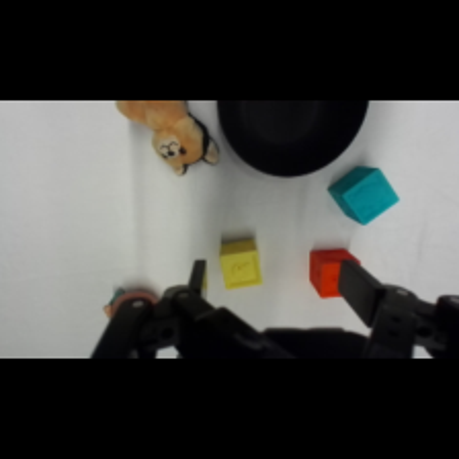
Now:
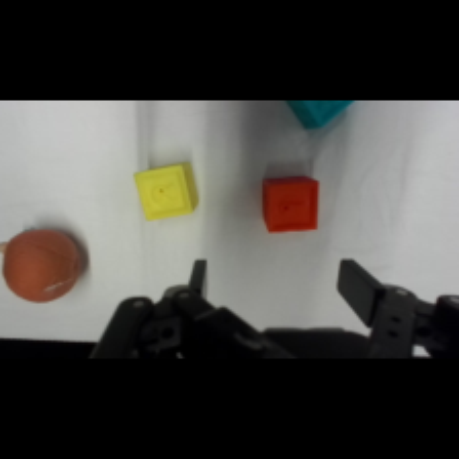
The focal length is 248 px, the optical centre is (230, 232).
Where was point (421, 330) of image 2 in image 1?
on the gripper
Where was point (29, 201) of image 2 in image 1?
[121, 267]
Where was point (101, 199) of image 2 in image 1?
[180, 266]
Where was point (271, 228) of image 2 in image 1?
[322, 295]
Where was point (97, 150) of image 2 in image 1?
[181, 230]
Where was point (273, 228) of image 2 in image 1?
[324, 295]
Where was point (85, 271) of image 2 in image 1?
hidden
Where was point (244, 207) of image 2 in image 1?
[295, 272]
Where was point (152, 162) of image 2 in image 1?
[224, 239]
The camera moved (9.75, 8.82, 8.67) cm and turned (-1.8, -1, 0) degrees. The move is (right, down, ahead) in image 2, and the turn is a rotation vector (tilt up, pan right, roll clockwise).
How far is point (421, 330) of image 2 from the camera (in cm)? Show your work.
Match in image 1: it moves with the camera, so can't triangulate
Estimated depth ~ 10.6 cm
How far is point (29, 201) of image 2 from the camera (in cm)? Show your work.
Match in image 1: (121, 267)
Lens distortion: small
With the camera's turn undone = (121, 267) rotated by (1.8, 1, 0) degrees = (127, 259)
Parallax in x = 127 - 29 = 98 px
Pixels from centre = 127 - 230 = -103 px
Depth = (focal length * move right - pixels from centre * move ahead) / parallax = (248 * 9.75 - (-103) * 8.67) / 98 = (2418 - (-893.01)) / 98 = 3311.01 / 98 = 33.8 cm
